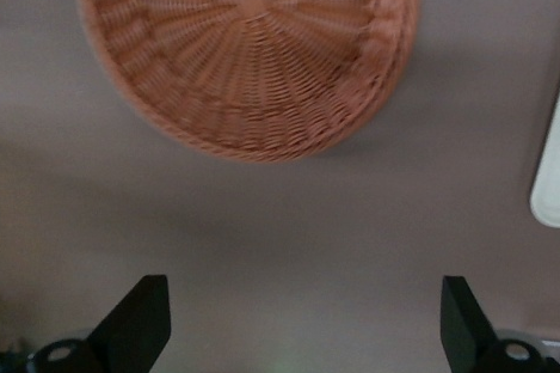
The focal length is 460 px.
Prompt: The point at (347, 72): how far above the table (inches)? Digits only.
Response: 0.7

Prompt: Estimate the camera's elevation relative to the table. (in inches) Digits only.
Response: 18.0

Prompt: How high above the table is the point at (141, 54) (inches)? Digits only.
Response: 1.1

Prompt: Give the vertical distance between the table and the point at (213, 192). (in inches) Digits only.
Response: 0.0

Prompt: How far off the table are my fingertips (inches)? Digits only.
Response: 12.7

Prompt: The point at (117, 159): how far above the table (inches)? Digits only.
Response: 0.0

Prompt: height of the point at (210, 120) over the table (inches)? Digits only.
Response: 1.2

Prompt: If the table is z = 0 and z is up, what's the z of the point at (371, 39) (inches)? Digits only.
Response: 0.9

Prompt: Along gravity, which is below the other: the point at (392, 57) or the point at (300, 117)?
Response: point at (300, 117)

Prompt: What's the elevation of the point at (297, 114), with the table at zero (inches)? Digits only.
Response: 0.8

